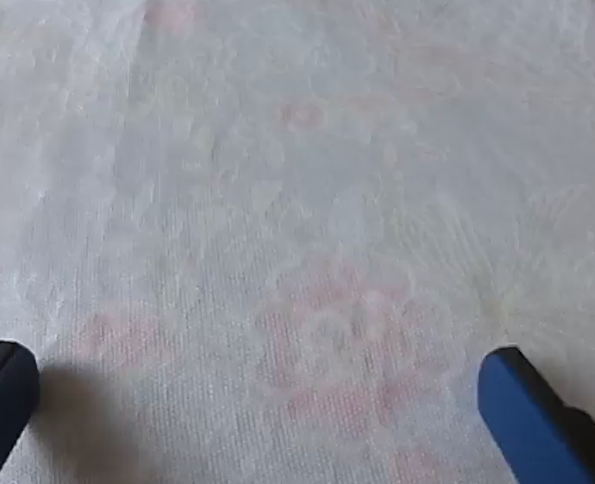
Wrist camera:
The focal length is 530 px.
1. Estimate the distance between the camera and the spot at pixel x=55, y=67. Measure in cm.
Approx. 16.0 centimeters
2. Judging by depth only, is the spot at pixel x=480, y=82 nearer to the viewer than the spot at pixel x=281, y=254?
No
3. Give the depth of the spot at pixel x=197, y=280 relative to the camera. Measure in cm.
Approx. 12.5 centimeters
4. Estimate how far from the lens the spot at pixel x=8, y=151 is. Measure in cm.
Approx. 14.1 centimeters
5. Judging from the image, how far is the spot at pixel x=8, y=151 from the spot at pixel x=55, y=67? Measure in cm.
Approx. 3.8 centimeters
